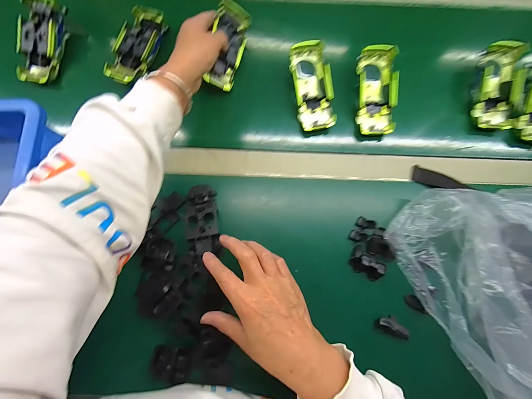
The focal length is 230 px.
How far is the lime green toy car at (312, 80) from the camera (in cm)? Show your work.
Endpoints: (304, 41), (319, 131)
Real size ≈ 14.8 cm
Size in pixels = √((319 - 304)² + (131 - 41)²) = 91 px
Distance from the camera = focal length × real size / size in pixels = 230 × 14.8 / 91 = 37.4 cm
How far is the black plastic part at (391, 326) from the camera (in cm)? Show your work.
Endpoints: (377, 319), (409, 335)
Real size ≈ 4.7 cm
Size in pixels = √((409 - 377)² + (335 - 319)²) = 36 px
Distance from the camera = focal length × real size / size in pixels = 230 × 4.7 / 36 = 30.0 cm
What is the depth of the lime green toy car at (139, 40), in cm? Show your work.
Endpoints: (152, 7), (118, 82)
Real size ≈ 13.4 cm
Size in pixels = √((152 - 118)² + (82 - 7)²) = 82 px
Distance from the camera = focal length × real size / size in pixels = 230 × 13.4 / 82 = 37.6 cm
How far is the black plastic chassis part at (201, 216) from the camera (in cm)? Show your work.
Endpoints: (195, 185), (200, 257)
Real size ≈ 9.9 cm
Size in pixels = √((200 - 195)² + (257 - 185)²) = 72 px
Distance from the camera = focal length × real size / size in pixels = 230 × 9.9 / 72 = 31.6 cm
